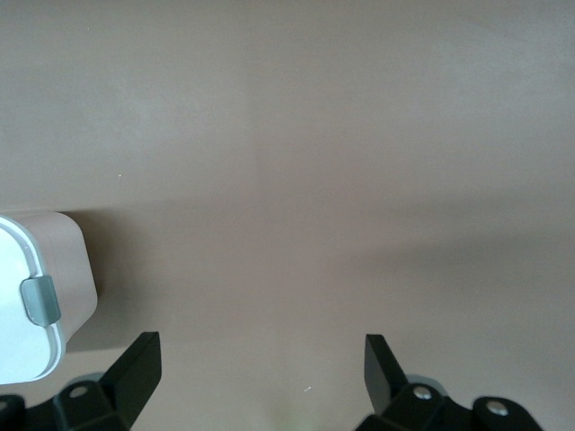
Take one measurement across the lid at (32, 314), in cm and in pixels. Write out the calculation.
True size ≈ 19.4 cm
Endpoints: (32, 237), (32, 380)
Size in the image = 380 − 237 = 143 px
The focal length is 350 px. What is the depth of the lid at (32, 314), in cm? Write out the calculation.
Depth = focal length × true size / size in the image = 350 × 19.4 / 143 = 47.5 cm
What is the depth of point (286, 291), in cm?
59.7
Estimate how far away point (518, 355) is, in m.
0.61
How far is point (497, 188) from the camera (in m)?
0.55
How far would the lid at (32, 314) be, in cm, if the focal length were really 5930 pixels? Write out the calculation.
Depth = focal length × true size / size in the image = 5930 × 19.4 / 143 = 804.5 cm
